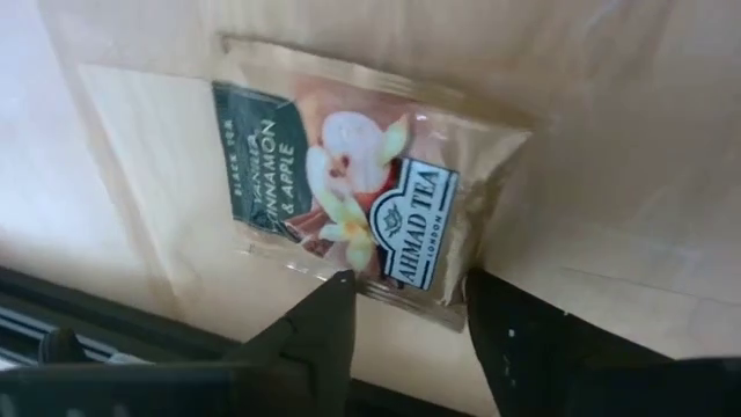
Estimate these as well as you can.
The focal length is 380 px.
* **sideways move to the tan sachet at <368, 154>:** left: 1.1 cm
